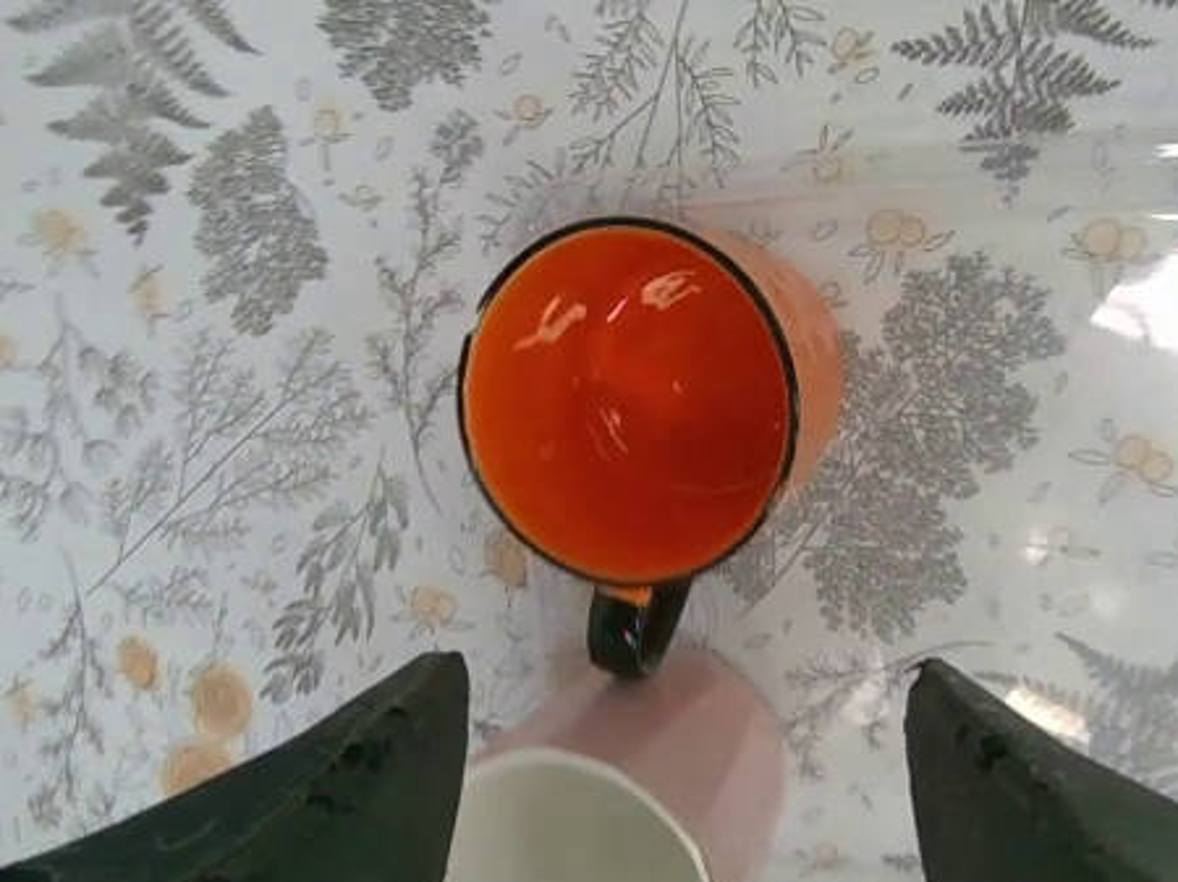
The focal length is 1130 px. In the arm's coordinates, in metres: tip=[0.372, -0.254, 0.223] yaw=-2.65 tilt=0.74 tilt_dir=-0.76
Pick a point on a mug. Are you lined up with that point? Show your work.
Mug: pixel (619, 791)
Where the gripper would land if lowered straight down: (877, 479)
Error right in the picture ≈ -0.045 m
Error up in the picture ≈ -0.063 m
Picture right, in the arm's axes = (cos(yaw), sin(yaw)) = (cos(-2.65), sin(-2.65)) = (-0.882, -0.472)
Picture up, in the arm's axes = (-sin(yaw), cos(yaw)) = (0.472, -0.882)
Move = error right · picture right + error up · picture up = -0.045 · (-0.882, -0.472) + (-0.063) · (0.472, -0.882) = (0.010, 0.077) m
New position = tip + move = (0.372, -0.254) + (0.010, 0.077) = (0.382, -0.177) m
Length of the move = √(0.010² + 0.077²) = 0.078 m
Lined up (within 0.02 m)? 0.078 ≥ 0.02, so no
